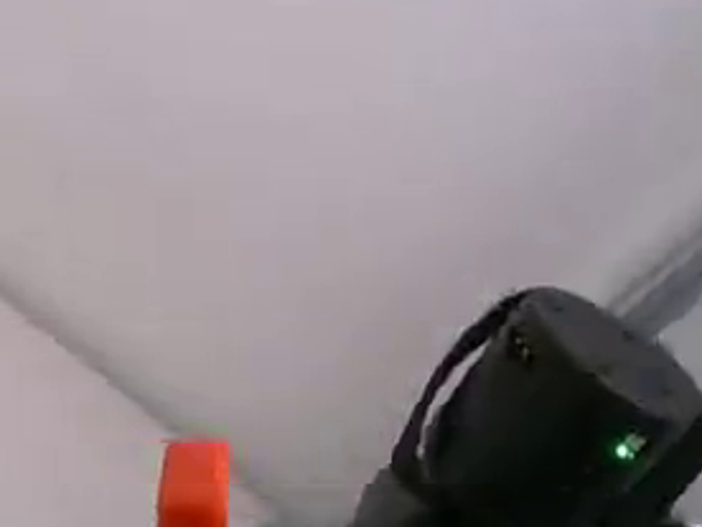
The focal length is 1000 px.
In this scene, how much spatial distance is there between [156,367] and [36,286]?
0.151 m

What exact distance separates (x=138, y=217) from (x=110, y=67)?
0.151 m

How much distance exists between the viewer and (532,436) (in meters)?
0.287

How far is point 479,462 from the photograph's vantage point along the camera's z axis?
295 millimetres

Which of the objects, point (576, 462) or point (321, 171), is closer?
point (576, 462)

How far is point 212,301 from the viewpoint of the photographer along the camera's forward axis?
1.004 m

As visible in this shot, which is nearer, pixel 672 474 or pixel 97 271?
pixel 672 474

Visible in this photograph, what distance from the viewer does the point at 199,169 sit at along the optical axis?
950 mm

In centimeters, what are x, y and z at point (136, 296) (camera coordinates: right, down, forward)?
(-22.1, 3.4, 100.1)

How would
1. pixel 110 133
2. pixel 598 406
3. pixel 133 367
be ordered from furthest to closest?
pixel 133 367 > pixel 110 133 > pixel 598 406

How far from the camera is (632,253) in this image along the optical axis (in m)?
0.996

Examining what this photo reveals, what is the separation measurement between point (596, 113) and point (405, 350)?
29.3 cm

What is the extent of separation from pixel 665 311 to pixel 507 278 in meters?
0.148

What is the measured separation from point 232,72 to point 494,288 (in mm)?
332

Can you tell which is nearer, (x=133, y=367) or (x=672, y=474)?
(x=672, y=474)

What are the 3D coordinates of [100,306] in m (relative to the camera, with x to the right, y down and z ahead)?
(-0.260, 0.045, 1.006)

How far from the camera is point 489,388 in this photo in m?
0.294

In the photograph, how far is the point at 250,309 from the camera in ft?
3.302

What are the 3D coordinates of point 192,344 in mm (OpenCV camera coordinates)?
(-166, 84, 1022)

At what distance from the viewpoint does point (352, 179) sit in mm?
958

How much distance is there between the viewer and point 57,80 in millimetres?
913

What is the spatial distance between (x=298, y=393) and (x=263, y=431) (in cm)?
6.1

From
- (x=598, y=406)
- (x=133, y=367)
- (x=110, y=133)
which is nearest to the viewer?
(x=598, y=406)
